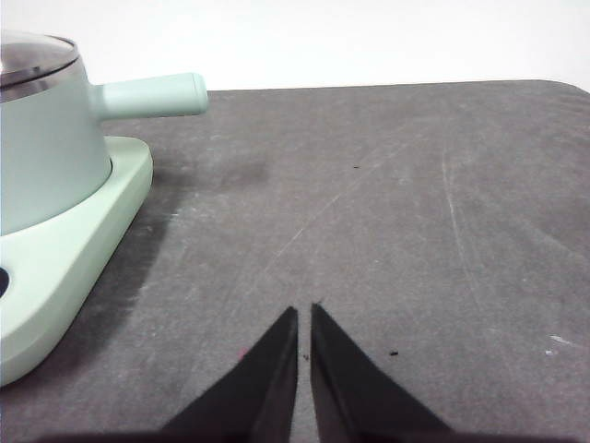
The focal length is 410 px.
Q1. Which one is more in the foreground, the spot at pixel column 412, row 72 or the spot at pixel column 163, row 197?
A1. The spot at pixel column 163, row 197 is in front.

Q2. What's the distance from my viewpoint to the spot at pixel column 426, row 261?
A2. 32.5 cm.

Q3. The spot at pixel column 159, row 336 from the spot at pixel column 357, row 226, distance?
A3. I get 18.5 cm.

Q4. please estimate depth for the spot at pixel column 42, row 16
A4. Somewhere near 64.4 cm.

